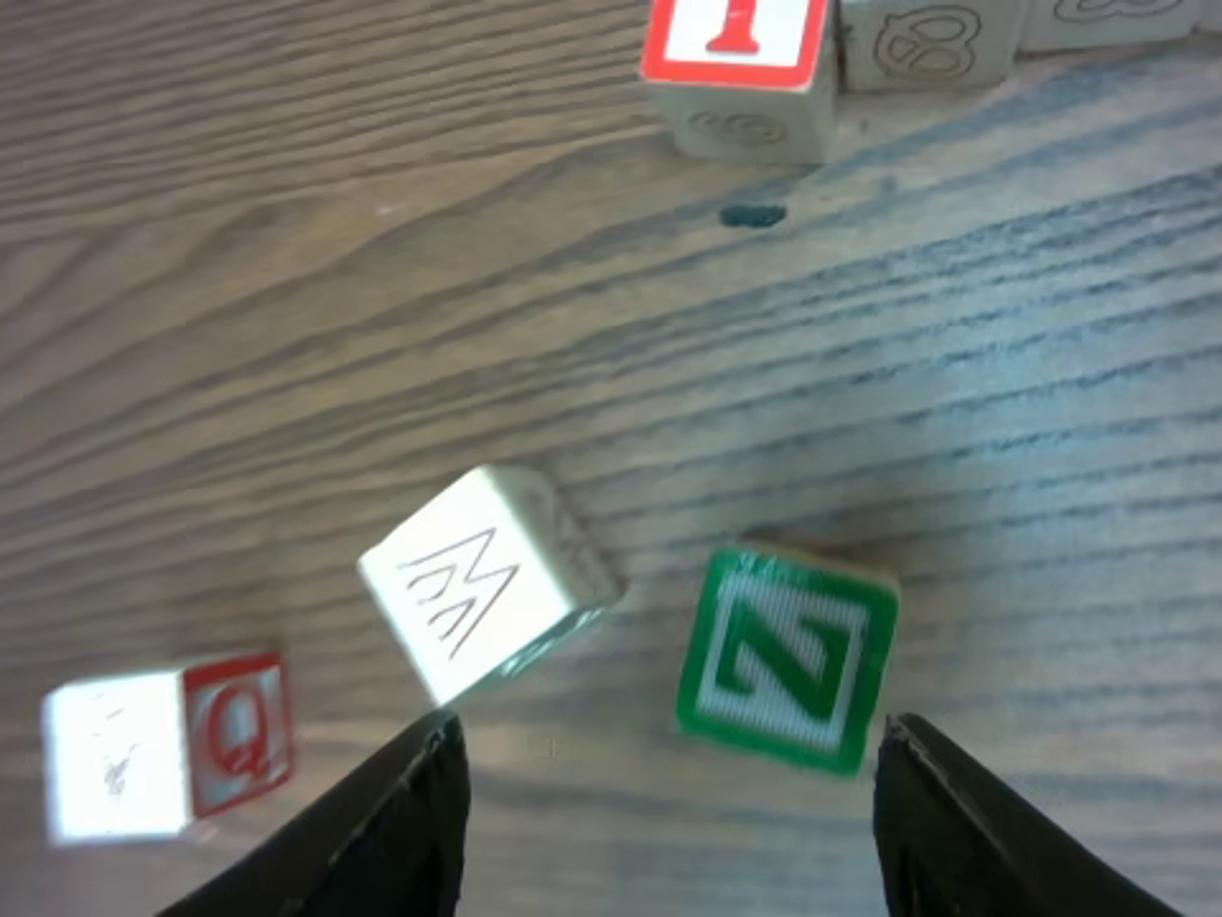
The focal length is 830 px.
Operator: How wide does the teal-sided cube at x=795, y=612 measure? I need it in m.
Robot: Looks like 0.029 metres.
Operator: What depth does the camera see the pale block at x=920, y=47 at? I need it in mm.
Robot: The pale block at x=920, y=47 sits about 143 millimetres away.
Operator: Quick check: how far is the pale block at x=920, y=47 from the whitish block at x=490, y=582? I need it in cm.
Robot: 11.9 centimetres
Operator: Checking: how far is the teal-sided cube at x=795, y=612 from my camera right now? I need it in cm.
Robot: Maybe 12.6 centimetres.
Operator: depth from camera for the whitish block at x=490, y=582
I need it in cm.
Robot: Somewhere near 14.0 centimetres.
